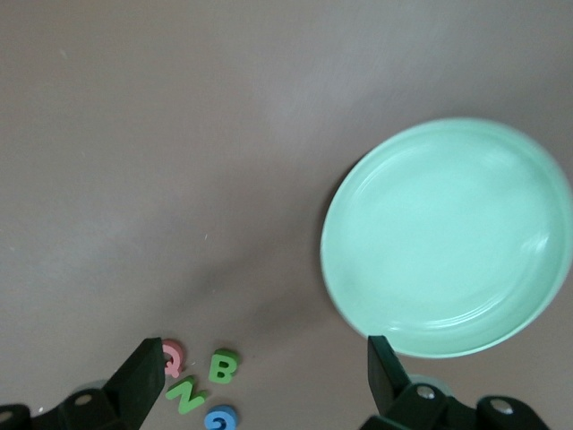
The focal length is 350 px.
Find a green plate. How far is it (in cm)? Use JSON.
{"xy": [446, 244], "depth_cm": 29.7}
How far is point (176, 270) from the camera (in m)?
0.317
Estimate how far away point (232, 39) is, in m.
0.274
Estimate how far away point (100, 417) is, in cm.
9.5
